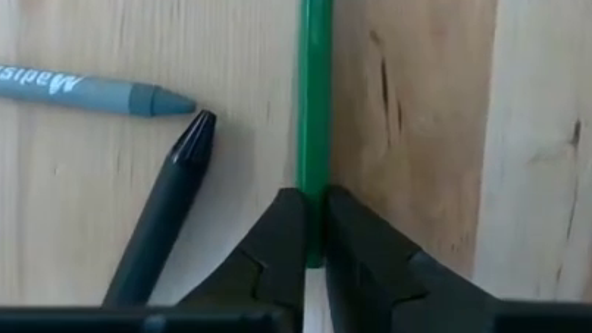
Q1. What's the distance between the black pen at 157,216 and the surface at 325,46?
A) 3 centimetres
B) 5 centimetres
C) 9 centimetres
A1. B

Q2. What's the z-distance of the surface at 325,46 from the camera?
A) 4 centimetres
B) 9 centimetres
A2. B

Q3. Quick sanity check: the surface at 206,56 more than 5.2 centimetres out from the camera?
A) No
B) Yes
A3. B

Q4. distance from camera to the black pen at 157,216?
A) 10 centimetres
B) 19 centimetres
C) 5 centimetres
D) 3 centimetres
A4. A

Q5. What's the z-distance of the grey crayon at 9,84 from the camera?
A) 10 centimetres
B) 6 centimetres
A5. A

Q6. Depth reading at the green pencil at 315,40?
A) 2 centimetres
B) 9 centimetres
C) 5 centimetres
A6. B

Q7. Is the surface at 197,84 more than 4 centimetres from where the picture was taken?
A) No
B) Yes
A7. B

